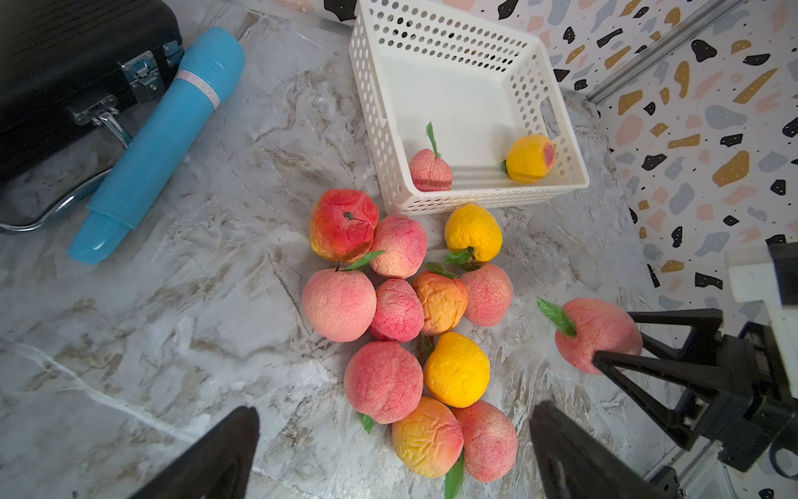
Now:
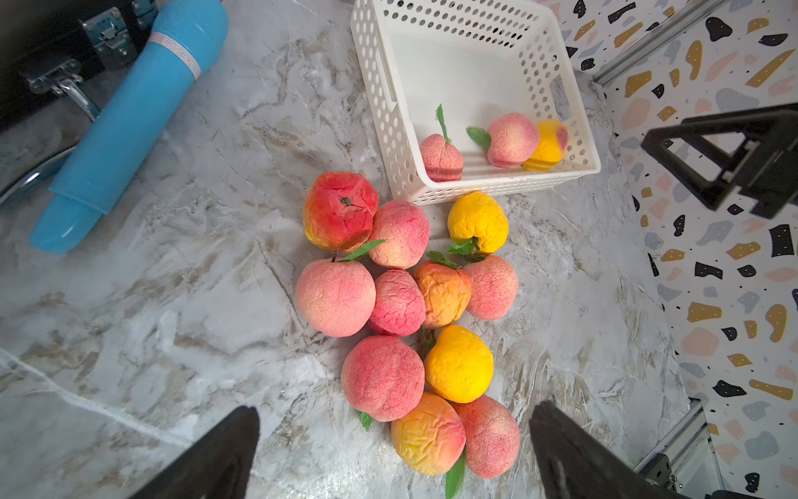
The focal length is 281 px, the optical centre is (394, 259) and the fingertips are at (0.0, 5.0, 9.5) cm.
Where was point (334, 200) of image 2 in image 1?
[337, 214]
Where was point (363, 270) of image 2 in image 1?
[365, 278]
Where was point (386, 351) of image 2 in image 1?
[386, 355]
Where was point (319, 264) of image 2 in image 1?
[324, 273]
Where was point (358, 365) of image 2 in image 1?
[360, 368]
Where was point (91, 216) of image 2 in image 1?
[121, 231]
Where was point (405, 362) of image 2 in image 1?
[404, 366]
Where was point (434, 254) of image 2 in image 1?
[432, 265]
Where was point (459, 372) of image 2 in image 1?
[456, 376]
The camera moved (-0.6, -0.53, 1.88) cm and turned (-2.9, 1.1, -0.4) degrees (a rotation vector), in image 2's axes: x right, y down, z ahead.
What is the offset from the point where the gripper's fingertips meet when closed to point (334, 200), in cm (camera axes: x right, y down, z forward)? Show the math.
Match in image 1: (337, 214)
Lens distortion: small
With the camera's turn undone = (337, 214) rotated by (2.9, -1.1, 0.4) degrees = (331, 199)
Disparity in x = 331 - 334 = -3 px, too small to triangulate
Depth by eye ≈ 24.5 cm
Right of the camera ≈ -5.3 cm
Down from the camera ≈ -4.8 cm
From the fingertips = (right, down, depth) - fingertips = (-5.3, -4.8, 24.5) - (0.0, 5.0, 9.5) = (-5.3, -9.8, 15.0) cm
Would the fingertips close on that exact spot? no
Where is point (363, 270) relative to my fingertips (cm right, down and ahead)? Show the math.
Match in image 1: (365, 278)
Lens distortion: small
With the camera's turn undone = (365, 278) rotated by (2.9, -1.1, 0.4) degrees = (360, 264)
Disparity in y = 264 - 270 = -6 px, too small to triangulate
Depth by eye ≈ 24.5 cm
Right of the camera = (x - centre x) * depth / focal length = (363 - 394) * 24.5 / 281 = -2.7 cm
Down from the camera = (y - centre y) * depth / focal length = (270 - 259) * 24.5 / 281 = 1.0 cm
From the fingertips = (right, down, depth) - fingertips = (-2.7, 1.0, 24.5) - (0.0, 5.0, 9.5) = (-2.7, -4.0, 15.0) cm
Would the fingertips close on that exact spot? no
